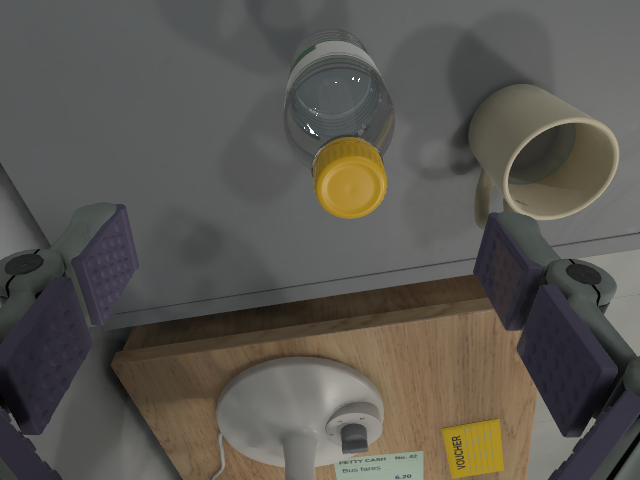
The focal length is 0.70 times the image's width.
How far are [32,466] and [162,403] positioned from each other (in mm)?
552

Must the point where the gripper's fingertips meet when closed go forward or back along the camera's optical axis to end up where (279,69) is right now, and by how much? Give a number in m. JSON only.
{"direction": "forward", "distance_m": 0.231}

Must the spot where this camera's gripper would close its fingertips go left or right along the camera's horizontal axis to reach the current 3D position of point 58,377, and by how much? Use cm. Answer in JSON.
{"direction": "left", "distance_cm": 5.3}

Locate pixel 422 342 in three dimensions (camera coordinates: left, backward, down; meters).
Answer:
(-0.117, -0.519, 0.117)

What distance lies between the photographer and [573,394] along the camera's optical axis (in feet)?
0.305

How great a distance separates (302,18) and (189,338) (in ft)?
1.263

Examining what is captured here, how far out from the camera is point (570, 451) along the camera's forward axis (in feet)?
6.320

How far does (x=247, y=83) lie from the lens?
377 millimetres

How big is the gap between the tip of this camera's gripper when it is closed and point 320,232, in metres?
0.318

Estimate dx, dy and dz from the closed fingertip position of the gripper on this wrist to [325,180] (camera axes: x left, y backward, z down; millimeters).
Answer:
(-6, -48, -24)

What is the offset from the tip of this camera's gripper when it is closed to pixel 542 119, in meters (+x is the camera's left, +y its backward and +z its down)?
(-0.155, -0.171, -0.082)

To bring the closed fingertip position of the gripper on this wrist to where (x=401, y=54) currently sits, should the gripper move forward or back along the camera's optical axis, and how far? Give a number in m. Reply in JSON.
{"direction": "forward", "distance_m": 0.227}

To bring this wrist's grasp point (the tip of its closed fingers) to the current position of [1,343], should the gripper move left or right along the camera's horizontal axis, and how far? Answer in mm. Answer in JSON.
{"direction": "left", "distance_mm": 57}

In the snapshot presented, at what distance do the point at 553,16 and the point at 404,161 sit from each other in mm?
159

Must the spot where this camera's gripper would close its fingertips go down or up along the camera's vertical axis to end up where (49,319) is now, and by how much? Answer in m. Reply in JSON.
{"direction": "down", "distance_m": 0.017}

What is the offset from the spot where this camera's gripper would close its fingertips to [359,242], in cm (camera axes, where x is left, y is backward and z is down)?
(-4.4, -32.6, 0.3)

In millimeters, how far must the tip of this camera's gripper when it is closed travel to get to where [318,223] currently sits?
313

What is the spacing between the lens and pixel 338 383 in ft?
1.725

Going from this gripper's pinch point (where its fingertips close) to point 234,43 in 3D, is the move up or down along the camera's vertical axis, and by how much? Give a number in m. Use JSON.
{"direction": "up", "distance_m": 0.155}

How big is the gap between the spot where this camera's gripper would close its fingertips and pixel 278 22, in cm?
27.2
